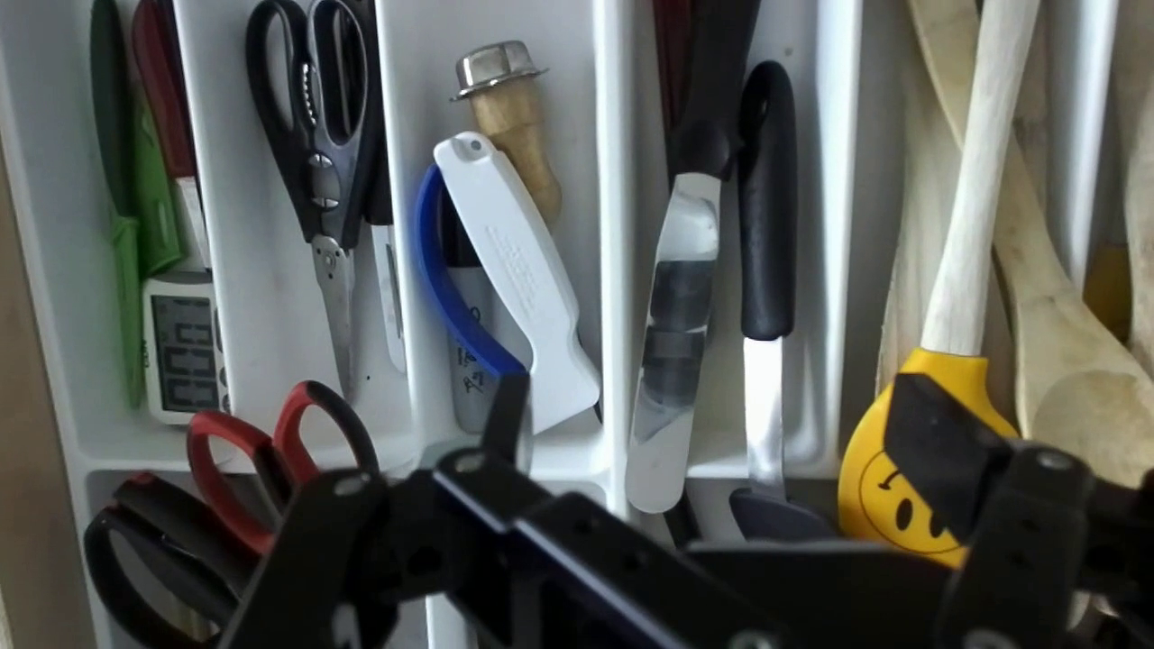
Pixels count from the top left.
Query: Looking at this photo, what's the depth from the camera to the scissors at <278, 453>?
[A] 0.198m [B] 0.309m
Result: B
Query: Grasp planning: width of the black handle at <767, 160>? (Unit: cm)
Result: 2.4cm
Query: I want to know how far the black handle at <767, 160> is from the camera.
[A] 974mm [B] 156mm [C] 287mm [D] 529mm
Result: C
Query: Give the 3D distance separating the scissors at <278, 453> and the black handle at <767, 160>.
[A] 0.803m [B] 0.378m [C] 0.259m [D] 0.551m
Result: C
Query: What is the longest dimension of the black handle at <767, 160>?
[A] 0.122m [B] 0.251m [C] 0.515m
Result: A
